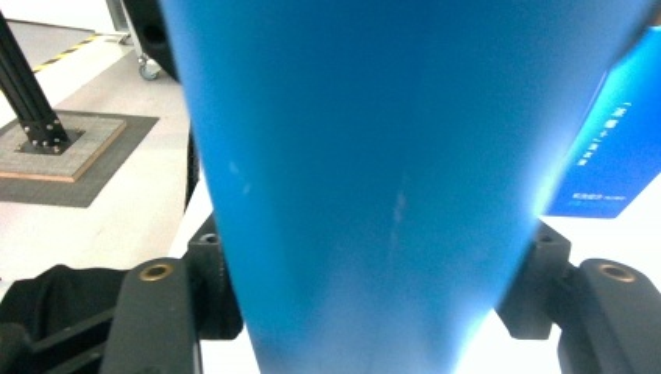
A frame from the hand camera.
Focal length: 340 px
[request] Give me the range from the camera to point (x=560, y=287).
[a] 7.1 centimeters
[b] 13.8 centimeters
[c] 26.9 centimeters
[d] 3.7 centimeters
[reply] [a] 7.1 centimeters
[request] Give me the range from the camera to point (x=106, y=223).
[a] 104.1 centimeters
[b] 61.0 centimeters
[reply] [a] 104.1 centimeters
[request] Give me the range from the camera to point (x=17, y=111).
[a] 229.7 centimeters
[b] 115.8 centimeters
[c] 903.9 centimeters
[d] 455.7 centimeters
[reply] [b] 115.8 centimeters
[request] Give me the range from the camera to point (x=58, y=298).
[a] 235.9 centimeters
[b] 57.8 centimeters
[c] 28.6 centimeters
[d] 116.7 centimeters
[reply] [c] 28.6 centimeters
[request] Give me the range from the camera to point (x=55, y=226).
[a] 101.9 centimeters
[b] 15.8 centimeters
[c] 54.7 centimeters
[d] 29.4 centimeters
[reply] [a] 101.9 centimeters
